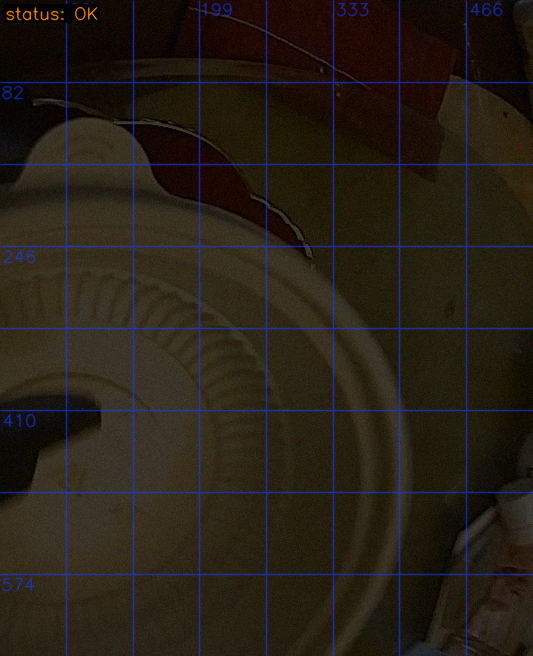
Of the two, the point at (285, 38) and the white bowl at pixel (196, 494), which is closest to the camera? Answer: the white bowl at pixel (196, 494)
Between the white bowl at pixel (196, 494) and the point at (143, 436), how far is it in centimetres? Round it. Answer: approximately 2 centimeters
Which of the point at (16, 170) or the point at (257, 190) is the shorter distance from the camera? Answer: the point at (16, 170)
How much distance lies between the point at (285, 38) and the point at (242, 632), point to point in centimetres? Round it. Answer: approximately 24 centimeters
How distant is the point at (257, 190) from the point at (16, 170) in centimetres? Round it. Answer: approximately 20 centimeters
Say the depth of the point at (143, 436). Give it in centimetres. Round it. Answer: approximately 15 centimeters
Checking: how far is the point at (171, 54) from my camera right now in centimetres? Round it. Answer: approximately 24 centimeters
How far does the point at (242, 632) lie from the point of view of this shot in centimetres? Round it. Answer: approximately 15 centimeters
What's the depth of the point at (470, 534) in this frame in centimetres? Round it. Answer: approximately 49 centimeters
